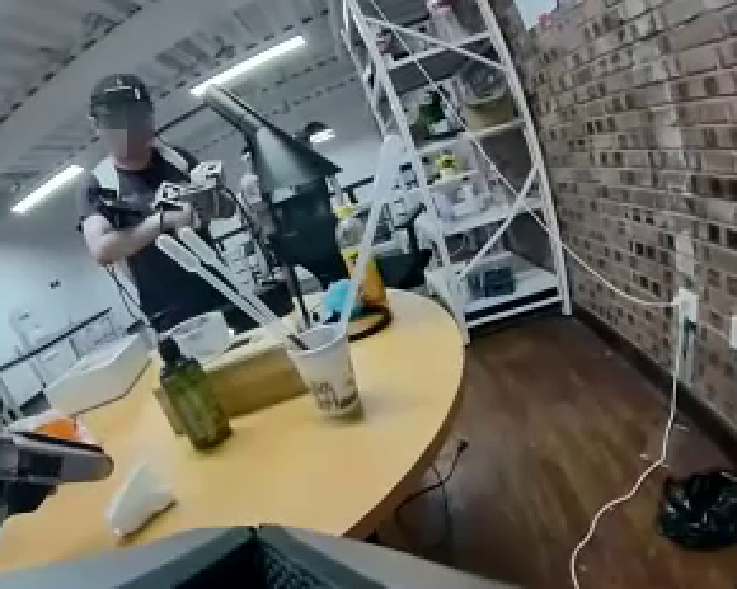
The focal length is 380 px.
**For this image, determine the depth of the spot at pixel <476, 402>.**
Around 164.1 cm.

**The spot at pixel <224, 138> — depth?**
Around 429.1 cm.

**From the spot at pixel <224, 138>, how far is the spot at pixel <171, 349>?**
Around 457.4 cm.

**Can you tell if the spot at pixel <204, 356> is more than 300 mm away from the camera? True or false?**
True.

